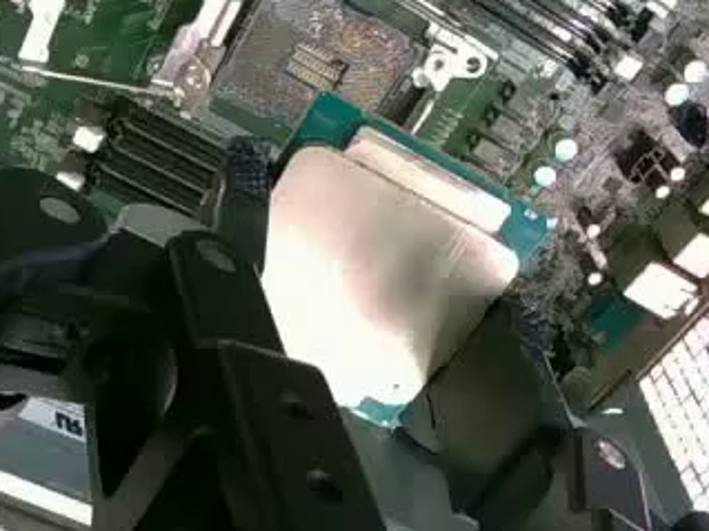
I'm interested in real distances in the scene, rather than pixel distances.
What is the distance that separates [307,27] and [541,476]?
0.711ft

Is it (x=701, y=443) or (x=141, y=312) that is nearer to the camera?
(x=141, y=312)

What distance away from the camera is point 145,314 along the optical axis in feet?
0.34

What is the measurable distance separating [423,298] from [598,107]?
0.20m

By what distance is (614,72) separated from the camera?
0.30 m

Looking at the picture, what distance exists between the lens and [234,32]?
0.30 meters

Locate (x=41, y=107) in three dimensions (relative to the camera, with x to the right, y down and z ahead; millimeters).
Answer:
(-114, -57, 317)

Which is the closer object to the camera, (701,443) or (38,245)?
(38,245)

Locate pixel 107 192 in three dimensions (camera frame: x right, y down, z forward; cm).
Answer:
(-9.3, -2.7, 33.1)

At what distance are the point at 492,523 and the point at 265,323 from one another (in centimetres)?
4.8

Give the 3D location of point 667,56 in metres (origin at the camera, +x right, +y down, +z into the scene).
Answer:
(0.107, -0.071, 0.315)

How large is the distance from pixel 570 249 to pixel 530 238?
21.5 centimetres

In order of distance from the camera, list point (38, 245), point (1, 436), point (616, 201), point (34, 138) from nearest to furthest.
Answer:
point (38, 245) → point (1, 436) → point (34, 138) → point (616, 201)

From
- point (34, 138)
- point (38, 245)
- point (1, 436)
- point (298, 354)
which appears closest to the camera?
point (38, 245)

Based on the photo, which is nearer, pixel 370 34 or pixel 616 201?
pixel 370 34

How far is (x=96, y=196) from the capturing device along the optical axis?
0.33 meters

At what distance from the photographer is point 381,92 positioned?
0.32 meters

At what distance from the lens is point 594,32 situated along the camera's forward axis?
0.31 metres

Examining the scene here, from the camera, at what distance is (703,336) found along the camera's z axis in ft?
1.07

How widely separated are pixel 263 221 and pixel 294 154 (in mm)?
14

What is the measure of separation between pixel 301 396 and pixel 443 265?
0.06m

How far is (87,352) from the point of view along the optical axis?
0.10 m

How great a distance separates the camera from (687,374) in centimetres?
32.3
